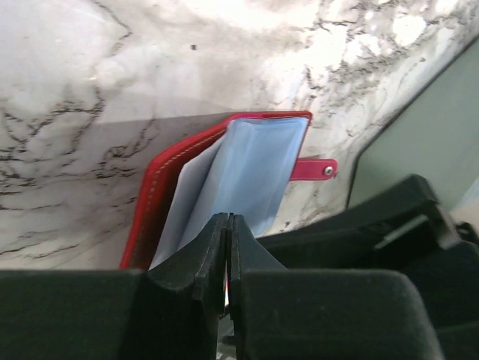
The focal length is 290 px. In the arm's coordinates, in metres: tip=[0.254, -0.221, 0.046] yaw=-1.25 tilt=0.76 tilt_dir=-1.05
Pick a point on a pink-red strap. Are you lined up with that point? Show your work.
Pink-red strap: pixel (308, 169)
Where the gripper would land if it went straight down: (193, 191)
Gap right in the image: about 0.115 m
Gap up in the image: about -0.049 m (measured in the arm's xy plane; from this camera angle, the point appears above the landing spot)
Image right, in the arm's axes = (cos(yaw), sin(yaw)) = (cos(-1.25), sin(-1.25)) = (0.315, -0.949)
Image up, in the arm's axes = (-sin(yaw), cos(yaw)) = (0.949, 0.315)
Move = gap right * image right + gap up * image up = 0.115 * (0.315, -0.949) + (-0.049) * (0.949, 0.315) = (-0.010, -0.125) m
Target = tip + move = (0.254, -0.221) + (-0.010, -0.125) = (0.244, -0.346) m
Distance to move = sqrt((-0.010)^2 + (-0.125)^2) = 0.125 m
Lined up (within 0.02 m)? 0.125 >= 0.02, so no
